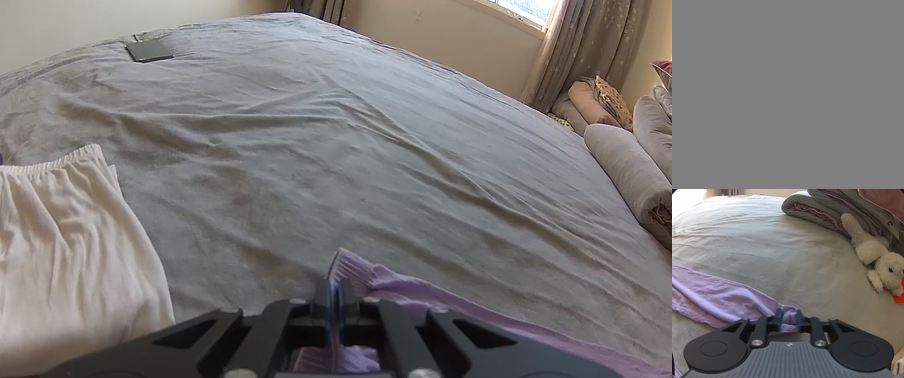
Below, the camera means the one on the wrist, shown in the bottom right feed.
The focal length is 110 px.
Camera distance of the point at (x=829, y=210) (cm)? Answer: It's 36.9 centimetres away.
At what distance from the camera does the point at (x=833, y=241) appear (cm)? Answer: Maybe 33.0 centimetres.
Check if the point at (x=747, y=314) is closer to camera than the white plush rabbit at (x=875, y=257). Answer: Yes
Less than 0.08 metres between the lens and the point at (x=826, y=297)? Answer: No
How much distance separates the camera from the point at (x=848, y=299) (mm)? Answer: Roughly 192 millimetres.
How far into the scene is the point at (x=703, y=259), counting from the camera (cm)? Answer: It's 19.4 centimetres away.
